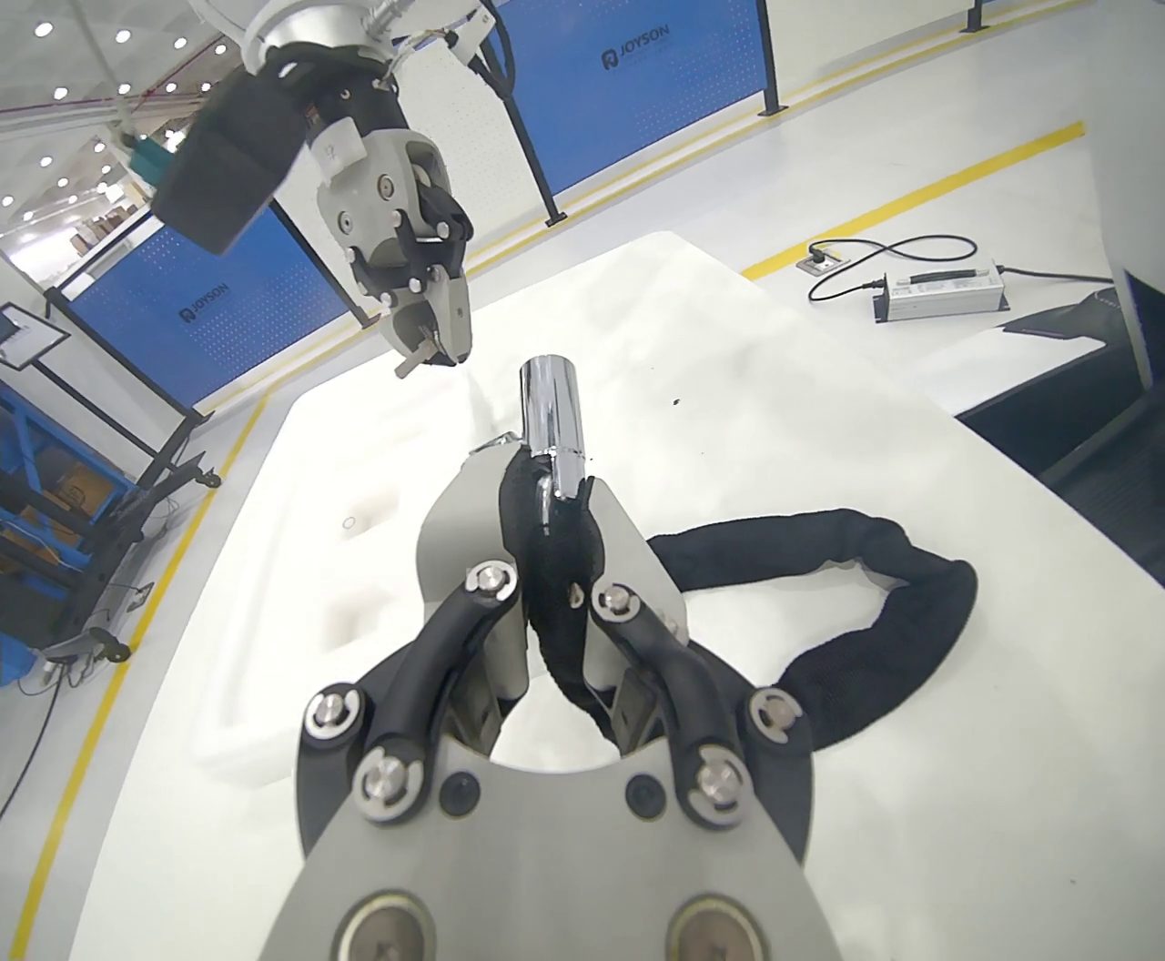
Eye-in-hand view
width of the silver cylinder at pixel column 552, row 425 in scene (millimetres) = 17
